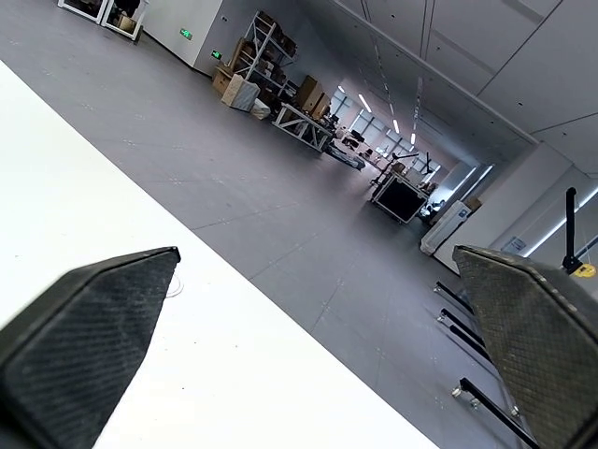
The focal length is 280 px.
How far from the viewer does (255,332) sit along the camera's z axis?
439mm

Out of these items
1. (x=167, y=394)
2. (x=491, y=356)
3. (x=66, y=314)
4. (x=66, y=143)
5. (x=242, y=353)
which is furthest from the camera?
(x=66, y=143)

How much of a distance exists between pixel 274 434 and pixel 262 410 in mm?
30

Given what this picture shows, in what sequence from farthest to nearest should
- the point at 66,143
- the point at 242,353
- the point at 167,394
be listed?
1. the point at 66,143
2. the point at 242,353
3. the point at 167,394

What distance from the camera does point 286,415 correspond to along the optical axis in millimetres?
362

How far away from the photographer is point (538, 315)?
62 mm

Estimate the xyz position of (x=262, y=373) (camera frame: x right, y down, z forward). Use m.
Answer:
(-0.065, 0.185, 0.388)

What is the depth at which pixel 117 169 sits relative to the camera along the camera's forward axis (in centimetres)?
55.9

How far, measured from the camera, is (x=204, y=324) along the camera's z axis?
1.303 feet

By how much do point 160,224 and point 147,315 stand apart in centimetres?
48.0

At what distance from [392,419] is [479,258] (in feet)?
1.583

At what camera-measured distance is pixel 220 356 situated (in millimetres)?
372

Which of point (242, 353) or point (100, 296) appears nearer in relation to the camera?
point (100, 296)

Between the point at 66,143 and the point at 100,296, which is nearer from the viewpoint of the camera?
the point at 100,296

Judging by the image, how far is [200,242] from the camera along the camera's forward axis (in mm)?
529

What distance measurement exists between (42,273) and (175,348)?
0.564 ft

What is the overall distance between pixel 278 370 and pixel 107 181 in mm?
451

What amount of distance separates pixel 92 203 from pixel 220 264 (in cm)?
22.0

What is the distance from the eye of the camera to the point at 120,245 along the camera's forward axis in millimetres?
421

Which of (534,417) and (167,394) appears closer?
(534,417)

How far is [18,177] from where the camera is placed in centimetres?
40.7

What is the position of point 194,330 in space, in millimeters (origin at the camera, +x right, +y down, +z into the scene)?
(-154, 124, 381)

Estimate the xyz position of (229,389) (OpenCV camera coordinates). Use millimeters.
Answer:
(-98, 184, 346)
